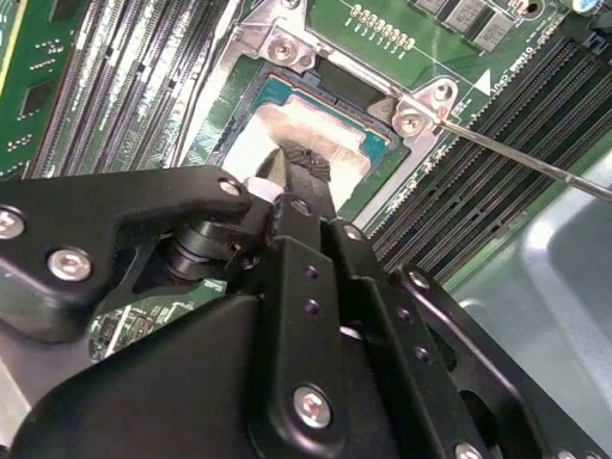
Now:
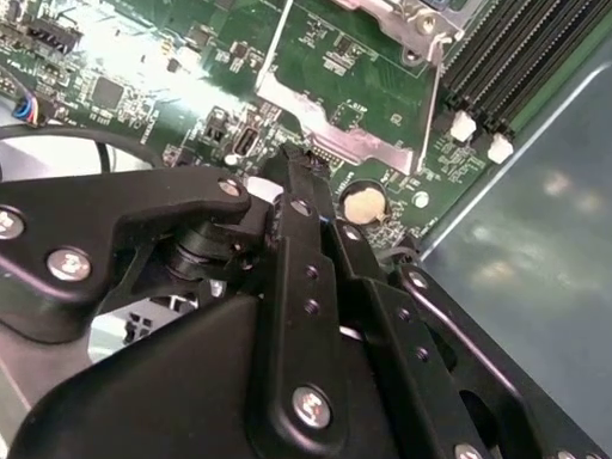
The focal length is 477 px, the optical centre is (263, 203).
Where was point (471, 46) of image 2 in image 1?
hidden
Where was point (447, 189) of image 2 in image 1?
hidden
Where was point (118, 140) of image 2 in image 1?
hidden
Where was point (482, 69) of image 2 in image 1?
hidden
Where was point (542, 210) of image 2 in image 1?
hidden
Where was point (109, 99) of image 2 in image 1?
hidden
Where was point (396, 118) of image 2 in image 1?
hidden
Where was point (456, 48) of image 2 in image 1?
hidden
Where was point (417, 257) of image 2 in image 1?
hidden
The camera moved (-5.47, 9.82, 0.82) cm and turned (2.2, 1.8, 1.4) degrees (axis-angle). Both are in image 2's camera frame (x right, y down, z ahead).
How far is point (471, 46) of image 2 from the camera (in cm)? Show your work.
Match in image 1: hidden, so can't triangulate
Estimated depth: about 18.5 cm
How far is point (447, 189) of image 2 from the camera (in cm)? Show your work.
Match in image 1: hidden, so can't triangulate
Estimated depth: about 22.2 cm
